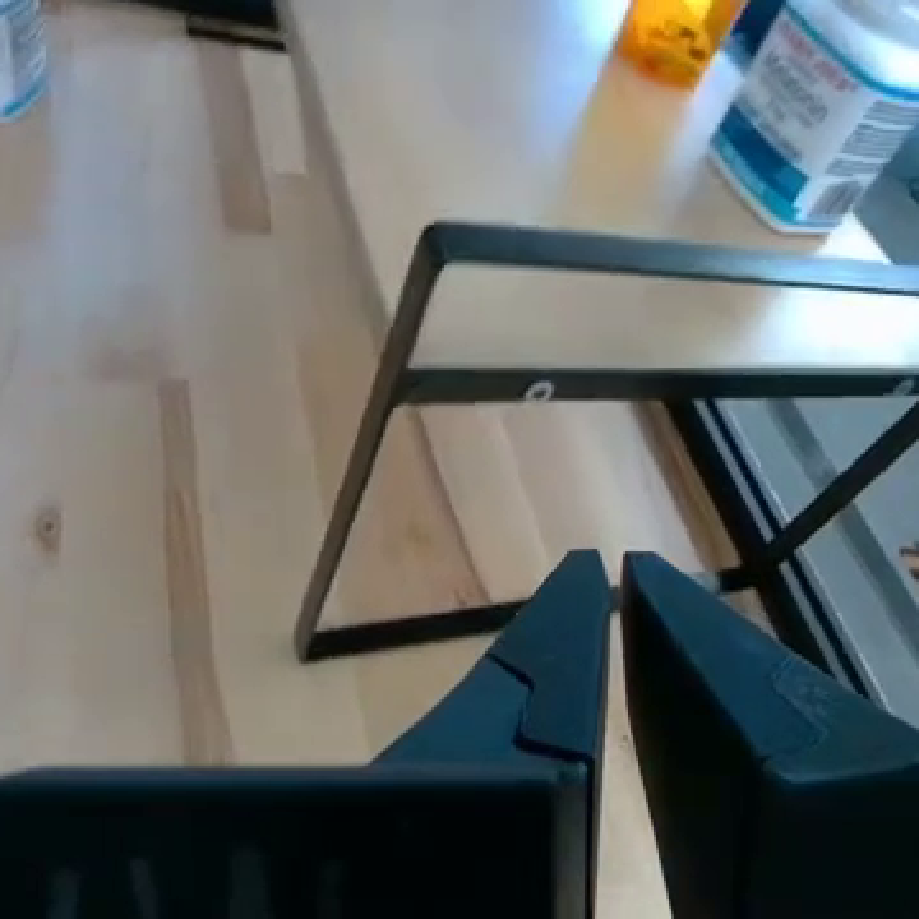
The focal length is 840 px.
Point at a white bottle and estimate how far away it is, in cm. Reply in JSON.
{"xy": [843, 85], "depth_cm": 24.2}
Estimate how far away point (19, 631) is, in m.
0.25
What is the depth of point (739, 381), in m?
0.22
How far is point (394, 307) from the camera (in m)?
0.19
